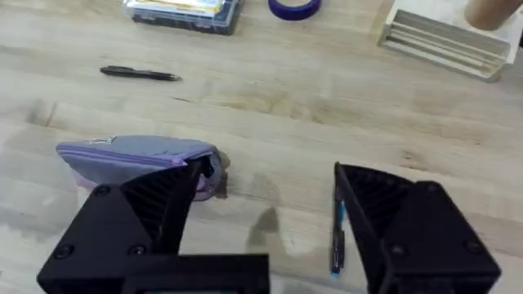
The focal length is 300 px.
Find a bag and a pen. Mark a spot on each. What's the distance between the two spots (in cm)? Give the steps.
Bag: at (130, 155), depth ≈ 37.3 cm
Pen: at (337, 237), depth ≈ 39.8 cm
Gap in the image plane ≈ 28.6 cm
Depth gap = 39.8 - 37.3 = 2.5 cm
Straight-line distance = √(gap in the image plane² + depth gap²) = √(28.6² + 2.5²) = 28.7 cm
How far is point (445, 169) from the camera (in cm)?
42.4
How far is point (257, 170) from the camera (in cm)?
44.4
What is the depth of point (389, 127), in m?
0.451
